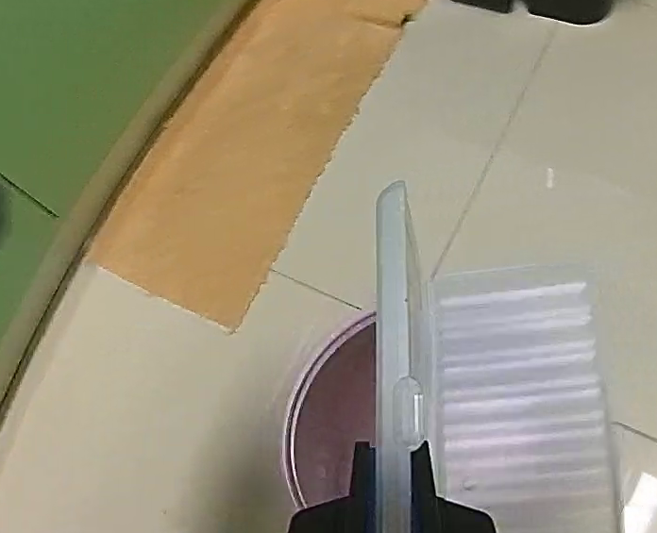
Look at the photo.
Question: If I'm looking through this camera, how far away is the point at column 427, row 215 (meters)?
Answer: 0.660 m

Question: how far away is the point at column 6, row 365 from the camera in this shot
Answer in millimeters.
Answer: 722 mm

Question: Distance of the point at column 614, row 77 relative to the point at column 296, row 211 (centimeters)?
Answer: 44.8 cm

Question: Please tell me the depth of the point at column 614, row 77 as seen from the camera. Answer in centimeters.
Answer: 66.4 cm

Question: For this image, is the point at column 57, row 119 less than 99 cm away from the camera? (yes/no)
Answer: Yes

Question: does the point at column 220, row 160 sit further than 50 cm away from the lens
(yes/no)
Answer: Yes

